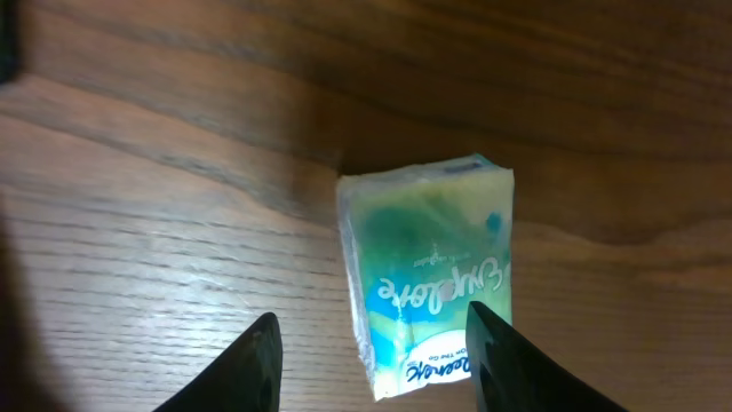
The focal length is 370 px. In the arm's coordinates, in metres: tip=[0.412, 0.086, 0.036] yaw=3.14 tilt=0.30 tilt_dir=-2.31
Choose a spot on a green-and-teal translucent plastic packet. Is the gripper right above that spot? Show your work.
Green-and-teal translucent plastic packet: at (426, 213)
Going straight down, the gripper lands at: (337, 272)
Gap right in the picture: about 0.023 m
Gap up in the picture: about 0.028 m
Picture right, in the arm's axes = (cos(yaw), sin(yaw)) = (cos(3.14), sin(3.14)) = (-1.000, 0.002)
Picture up, in the arm's axes = (-sin(yaw), cos(yaw)) = (-0.002, -1.000)
Move = gap right * picture right + gap up * picture up = 0.023 * (-1.000, 0.002) + 0.028 * (-0.002, -1.000) = (-0.023, -0.028) m
New position = tip + move = (0.412, 0.086) + (-0.023, -0.028) = (0.389, 0.058) m
Length of the move = sqrt((-0.023)^2 + (-0.028)^2) = 0.036 m
Lined up (within 0.02 m)? 0.036 >= 0.02, so no
